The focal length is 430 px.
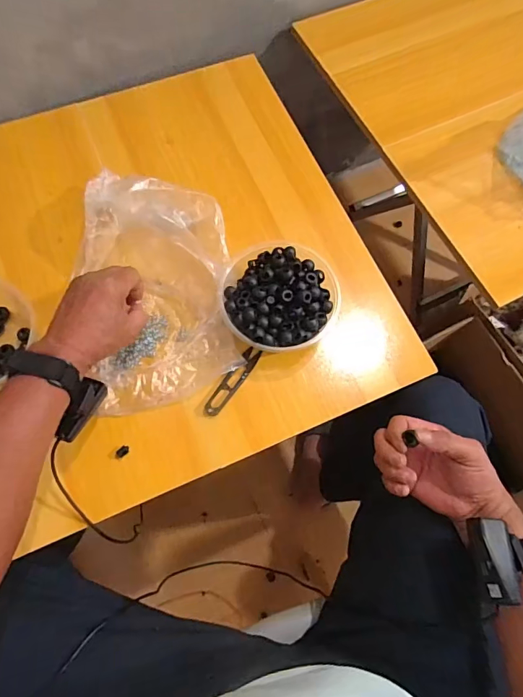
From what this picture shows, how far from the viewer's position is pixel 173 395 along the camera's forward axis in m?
0.52

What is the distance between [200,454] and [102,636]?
226 millimetres

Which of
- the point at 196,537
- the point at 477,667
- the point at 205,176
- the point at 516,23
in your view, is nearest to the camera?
the point at 477,667

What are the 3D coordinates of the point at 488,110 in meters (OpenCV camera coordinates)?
(0.346, -0.363, 0.651)

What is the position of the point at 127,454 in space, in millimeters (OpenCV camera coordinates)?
(-157, 125, 501)

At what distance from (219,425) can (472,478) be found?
276 mm

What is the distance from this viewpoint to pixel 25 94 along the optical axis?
66.4 cm

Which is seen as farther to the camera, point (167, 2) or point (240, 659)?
point (167, 2)

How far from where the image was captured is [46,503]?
1.564ft

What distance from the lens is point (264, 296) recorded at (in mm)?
515

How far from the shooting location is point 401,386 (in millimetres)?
537

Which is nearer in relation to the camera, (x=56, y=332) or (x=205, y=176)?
(x=56, y=332)

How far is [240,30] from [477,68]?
0.43 m

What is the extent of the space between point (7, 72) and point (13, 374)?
504 millimetres

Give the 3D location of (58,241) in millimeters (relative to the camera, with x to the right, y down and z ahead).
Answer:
(-280, -148, 589)

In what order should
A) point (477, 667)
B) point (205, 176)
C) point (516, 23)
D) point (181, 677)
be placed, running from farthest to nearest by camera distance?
point (516, 23) → point (205, 176) → point (181, 677) → point (477, 667)

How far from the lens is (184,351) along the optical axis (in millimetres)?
542

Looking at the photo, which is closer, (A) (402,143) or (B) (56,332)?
(B) (56,332)

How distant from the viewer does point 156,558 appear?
3.040 feet

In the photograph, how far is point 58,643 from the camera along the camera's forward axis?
0.45 metres

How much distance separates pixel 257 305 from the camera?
0.51m

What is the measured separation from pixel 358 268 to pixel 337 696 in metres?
0.46

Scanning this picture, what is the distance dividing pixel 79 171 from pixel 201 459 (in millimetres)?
452
